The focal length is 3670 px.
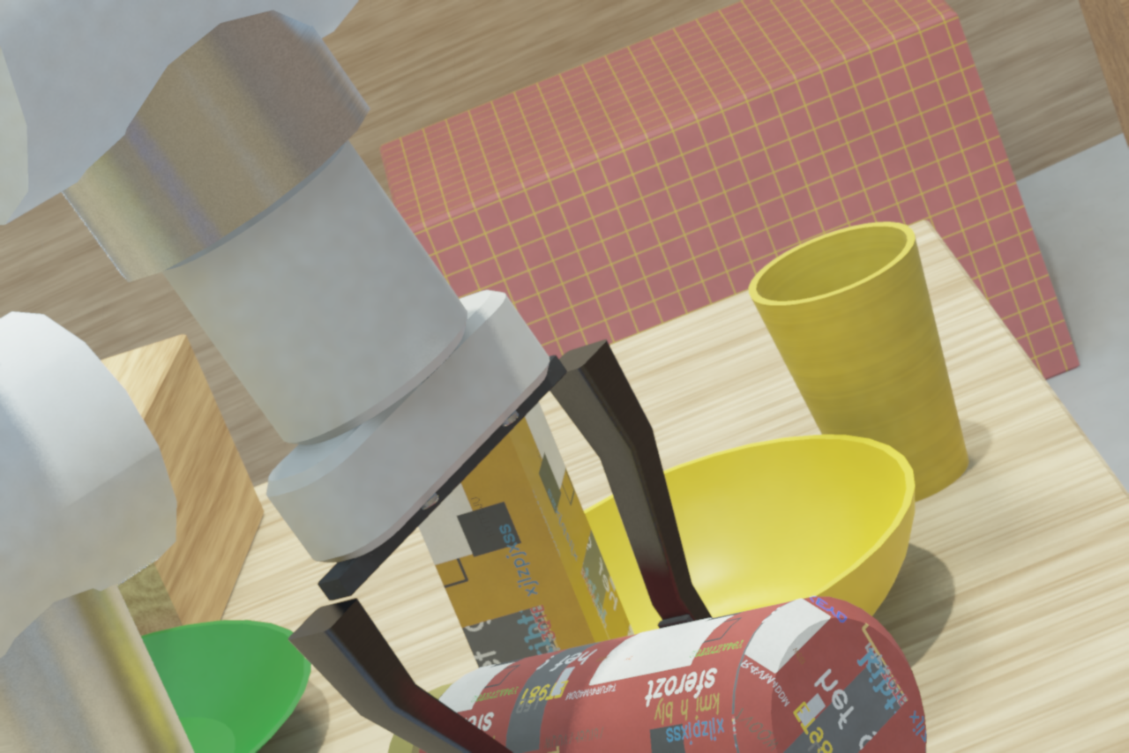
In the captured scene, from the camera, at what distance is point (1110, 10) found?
2892 millimetres

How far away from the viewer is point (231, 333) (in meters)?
0.866

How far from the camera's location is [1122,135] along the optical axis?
439.1 centimetres

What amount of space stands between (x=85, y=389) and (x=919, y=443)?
0.371 m

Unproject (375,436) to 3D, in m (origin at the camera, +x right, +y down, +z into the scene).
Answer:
(-0.045, 0.014, 0.868)

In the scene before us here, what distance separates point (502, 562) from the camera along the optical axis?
3.783 ft

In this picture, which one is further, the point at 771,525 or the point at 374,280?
the point at 771,525

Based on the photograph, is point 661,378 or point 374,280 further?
point 661,378

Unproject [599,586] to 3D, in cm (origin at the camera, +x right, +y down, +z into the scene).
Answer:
(1.1, 6.8, 118.6)

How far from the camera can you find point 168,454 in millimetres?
1545

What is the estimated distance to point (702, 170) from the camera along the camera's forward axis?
12.122ft

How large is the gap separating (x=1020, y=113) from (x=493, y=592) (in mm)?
3273

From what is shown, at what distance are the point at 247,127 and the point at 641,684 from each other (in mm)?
165

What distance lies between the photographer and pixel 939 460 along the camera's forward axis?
4.583 feet

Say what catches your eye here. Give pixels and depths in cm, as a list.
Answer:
- cup (866, 345): 136.9 cm

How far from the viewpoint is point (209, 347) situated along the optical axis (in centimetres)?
419.1

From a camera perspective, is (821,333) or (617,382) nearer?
(617,382)

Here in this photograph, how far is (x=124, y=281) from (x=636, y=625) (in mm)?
2835
